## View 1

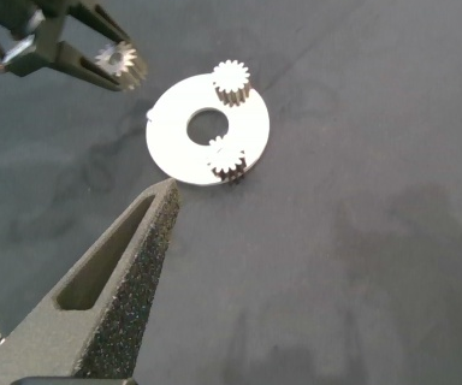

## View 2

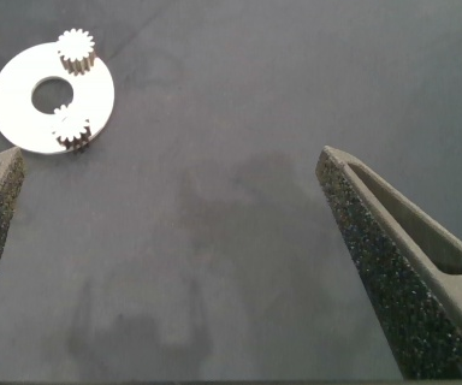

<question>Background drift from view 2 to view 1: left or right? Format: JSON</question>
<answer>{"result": "right"}</answer>
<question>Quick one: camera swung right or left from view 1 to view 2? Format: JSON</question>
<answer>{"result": "right"}</answer>
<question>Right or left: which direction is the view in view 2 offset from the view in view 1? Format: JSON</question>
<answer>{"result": "right"}</answer>
